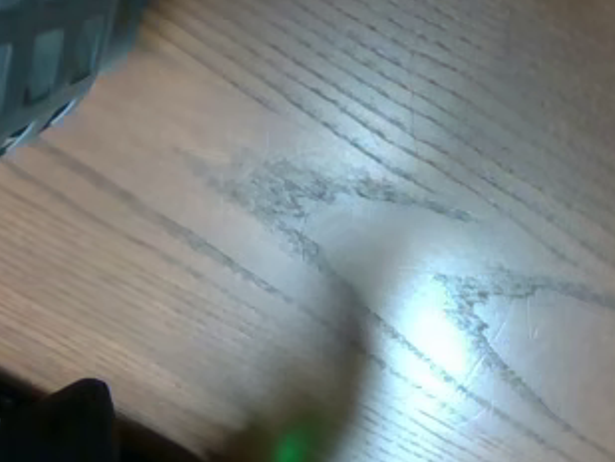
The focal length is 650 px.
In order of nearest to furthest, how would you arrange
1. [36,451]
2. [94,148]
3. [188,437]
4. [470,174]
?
[36,451] → [470,174] → [94,148] → [188,437]

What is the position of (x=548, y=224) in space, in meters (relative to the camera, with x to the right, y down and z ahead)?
(0.095, -0.002, 0.244)

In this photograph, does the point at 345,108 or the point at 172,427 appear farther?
the point at 172,427

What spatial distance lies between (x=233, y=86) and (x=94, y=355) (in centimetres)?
16.4

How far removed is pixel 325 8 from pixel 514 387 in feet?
0.59

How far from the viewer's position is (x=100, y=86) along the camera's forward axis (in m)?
0.28

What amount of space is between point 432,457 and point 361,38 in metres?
0.20

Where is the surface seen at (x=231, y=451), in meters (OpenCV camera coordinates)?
(-0.036, 0.111, 0.348)

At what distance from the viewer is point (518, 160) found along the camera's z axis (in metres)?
0.24

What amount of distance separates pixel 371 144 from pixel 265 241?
67 millimetres

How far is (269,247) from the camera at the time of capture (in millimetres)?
290

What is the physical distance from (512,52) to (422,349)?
135 millimetres

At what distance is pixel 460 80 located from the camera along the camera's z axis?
23.3 centimetres

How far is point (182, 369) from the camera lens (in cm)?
33.5

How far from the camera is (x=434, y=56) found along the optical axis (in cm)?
23.2

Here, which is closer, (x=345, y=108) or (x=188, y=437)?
(x=345, y=108)

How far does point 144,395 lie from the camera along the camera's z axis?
0.35 m

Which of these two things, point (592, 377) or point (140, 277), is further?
point (140, 277)

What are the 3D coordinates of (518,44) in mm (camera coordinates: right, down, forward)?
(76, -67, 221)

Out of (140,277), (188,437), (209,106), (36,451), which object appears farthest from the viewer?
(188,437)

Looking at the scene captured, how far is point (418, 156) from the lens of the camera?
0.25 metres

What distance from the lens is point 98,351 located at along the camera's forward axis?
0.35 meters

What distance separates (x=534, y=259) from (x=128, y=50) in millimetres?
183
